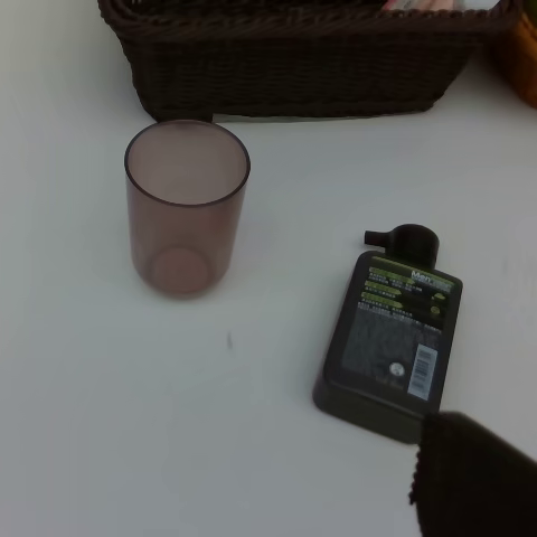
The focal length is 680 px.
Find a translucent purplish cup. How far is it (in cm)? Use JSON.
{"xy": [187, 207], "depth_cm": 35.3}
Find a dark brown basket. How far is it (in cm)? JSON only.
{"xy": [291, 67], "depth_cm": 48.2}
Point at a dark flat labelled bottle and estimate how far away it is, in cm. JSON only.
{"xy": [392, 332], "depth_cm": 38.9}
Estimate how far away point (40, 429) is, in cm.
38.4
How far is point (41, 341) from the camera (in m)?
0.416
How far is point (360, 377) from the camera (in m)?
0.372
